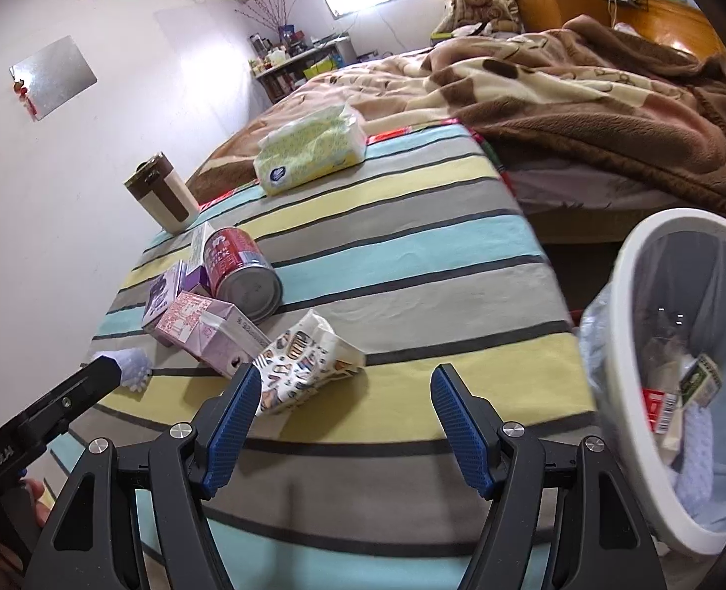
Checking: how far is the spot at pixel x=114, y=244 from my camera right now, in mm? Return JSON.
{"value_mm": 984}

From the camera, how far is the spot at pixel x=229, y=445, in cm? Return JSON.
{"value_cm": 7.2}

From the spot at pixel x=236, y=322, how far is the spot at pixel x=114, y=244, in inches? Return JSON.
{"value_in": 51.9}

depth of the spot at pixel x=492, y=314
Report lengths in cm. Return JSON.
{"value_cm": 15.5}

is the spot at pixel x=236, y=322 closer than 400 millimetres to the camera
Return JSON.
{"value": true}

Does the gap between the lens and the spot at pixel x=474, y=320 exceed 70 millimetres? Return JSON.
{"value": true}

